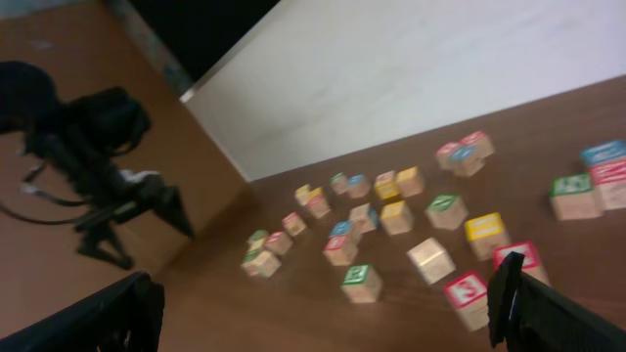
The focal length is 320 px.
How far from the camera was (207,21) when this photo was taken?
868 millimetres

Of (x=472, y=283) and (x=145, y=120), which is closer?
(x=472, y=283)

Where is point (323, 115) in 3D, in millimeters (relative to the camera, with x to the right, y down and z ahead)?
(33, -148, 797)

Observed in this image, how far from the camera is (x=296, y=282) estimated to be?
0.478 m

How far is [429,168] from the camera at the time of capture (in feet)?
1.751

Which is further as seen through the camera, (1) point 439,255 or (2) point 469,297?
(1) point 439,255

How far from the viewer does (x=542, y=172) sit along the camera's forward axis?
1.244 ft

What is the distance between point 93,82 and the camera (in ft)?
3.026

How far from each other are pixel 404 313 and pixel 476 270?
8.5cm

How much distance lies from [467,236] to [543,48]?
33.9 cm

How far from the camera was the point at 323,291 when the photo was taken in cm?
42.7

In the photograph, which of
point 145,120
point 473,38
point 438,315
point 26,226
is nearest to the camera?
point 438,315

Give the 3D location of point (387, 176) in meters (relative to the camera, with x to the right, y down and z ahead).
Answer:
(0.128, 0.002, 0.526)

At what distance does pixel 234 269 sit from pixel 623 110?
25.63 inches

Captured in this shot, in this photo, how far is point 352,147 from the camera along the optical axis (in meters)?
0.809

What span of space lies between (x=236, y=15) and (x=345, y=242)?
0.660 m

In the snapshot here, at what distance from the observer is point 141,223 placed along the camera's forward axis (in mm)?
933

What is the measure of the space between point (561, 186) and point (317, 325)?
11.82 inches

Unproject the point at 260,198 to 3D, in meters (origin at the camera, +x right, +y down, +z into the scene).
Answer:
(-0.146, 0.071, 0.941)

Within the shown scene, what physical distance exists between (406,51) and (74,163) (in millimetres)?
556

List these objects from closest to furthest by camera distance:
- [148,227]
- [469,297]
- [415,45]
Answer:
[469,297]
[415,45]
[148,227]

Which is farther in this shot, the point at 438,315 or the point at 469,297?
the point at 438,315

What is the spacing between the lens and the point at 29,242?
2.515 ft
